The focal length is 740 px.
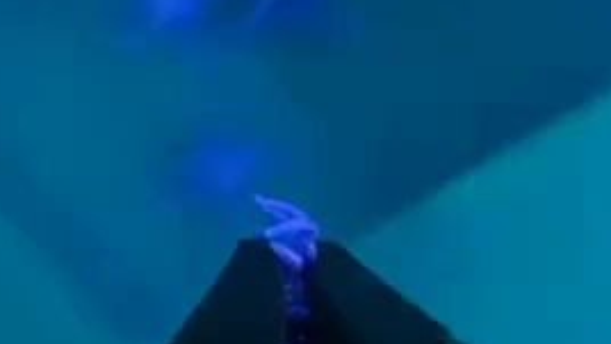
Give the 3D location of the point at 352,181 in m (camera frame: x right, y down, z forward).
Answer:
(0.011, 0.002, 0.183)

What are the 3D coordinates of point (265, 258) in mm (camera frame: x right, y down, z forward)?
(-6, 11, 99)

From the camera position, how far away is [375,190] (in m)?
0.183

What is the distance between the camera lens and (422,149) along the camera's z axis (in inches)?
7.02

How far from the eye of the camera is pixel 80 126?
7.00 inches

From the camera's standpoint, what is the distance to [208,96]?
174mm

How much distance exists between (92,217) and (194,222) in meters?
0.027

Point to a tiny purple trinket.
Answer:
(286, 233)

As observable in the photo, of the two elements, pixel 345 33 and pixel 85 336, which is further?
pixel 85 336

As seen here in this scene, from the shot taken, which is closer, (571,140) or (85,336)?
(571,140)

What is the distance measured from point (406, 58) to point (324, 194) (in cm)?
3.9

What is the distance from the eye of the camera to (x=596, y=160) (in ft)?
0.585

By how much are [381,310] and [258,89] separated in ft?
0.321

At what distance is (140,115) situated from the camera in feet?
0.578

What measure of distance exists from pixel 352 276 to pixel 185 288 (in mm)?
113

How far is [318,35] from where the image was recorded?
0.167 meters

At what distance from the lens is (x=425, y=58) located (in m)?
0.168
